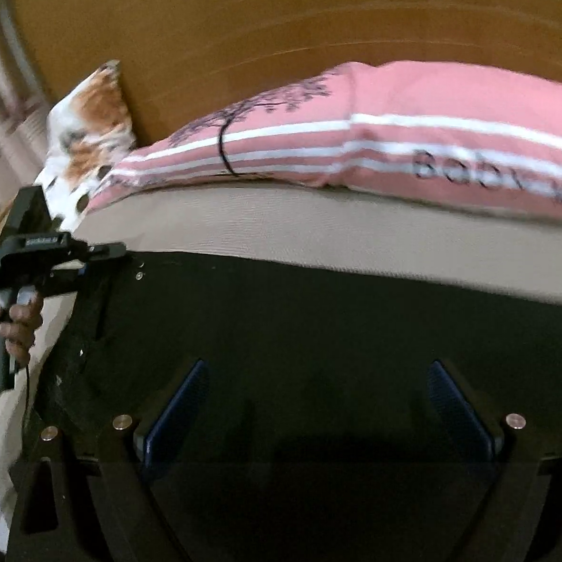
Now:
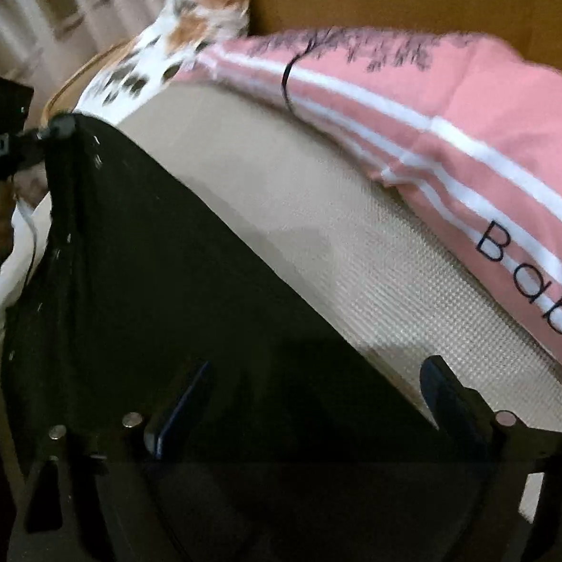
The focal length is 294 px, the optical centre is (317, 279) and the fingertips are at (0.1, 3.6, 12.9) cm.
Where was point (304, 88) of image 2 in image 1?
[241, 145]
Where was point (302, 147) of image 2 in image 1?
[249, 196]
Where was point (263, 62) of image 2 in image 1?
[191, 145]
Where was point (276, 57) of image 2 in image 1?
[202, 136]
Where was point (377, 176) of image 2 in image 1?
[324, 179]
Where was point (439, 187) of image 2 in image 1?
[374, 154]
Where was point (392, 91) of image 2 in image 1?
[314, 115]
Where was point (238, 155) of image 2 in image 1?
[200, 222]
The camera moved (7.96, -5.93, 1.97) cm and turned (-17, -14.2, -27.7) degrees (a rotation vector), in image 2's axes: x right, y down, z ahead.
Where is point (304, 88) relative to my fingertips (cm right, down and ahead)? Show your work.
Same point in image 1: (241, 145)
Lens distortion: large, but it has little effect on this depth
Without the rotation = (241, 145) rotated by (17, 14.2, 27.7) degrees = (414, 16)
Shift in x = 414 - 304 = 110 px
Pixels from centre = 414 - 317 = 97 px
Depth = (focal length × move right - pixels from centre × move ahead) / shift = (294 × 7.96 - 97 × 1.97) / 110 = (2340.24 - 191.09) / 110 = 2149.15 / 110 = 19.5 cm
Right of the camera ≈ -1.0 cm
Down from the camera ≈ -15.0 cm
Offset = (right, down, depth) - fingertips = (-1.0, -15.0, 19.5) - (0.1, 3.6, 12.9) = (-1.1, -18.6, 6.6) cm
Is that point where the fingertips would close? no
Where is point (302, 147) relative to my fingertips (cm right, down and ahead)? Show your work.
Same point in image 1: (249, 196)
Lens distortion: small
Without the rotation = (249, 196) rotated by (17, 14.2, 27.7) degrees = (392, 86)
Shift in x = 392 - 302 = 90 px
Pixels from centre = 392 - 317 = 75 px
Depth = (focal length × move right - pixels from centre × move ahead) / shift = (294 × 7.96 - 75 × 1.97) / 90 = (2340.24 - 147.75) / 90 = 2192.49 / 90 = 24.4 cm
Right of the camera ≈ -1.3 cm
Down from the camera ≈ -11.8 cm
Offset = (right, down, depth) - fingertips = (-1.3, -11.8, 24.4) - (0.1, 3.6, 12.9) = (-1.4, -15.4, 11.5) cm
Is that point where the fingertips would close? no
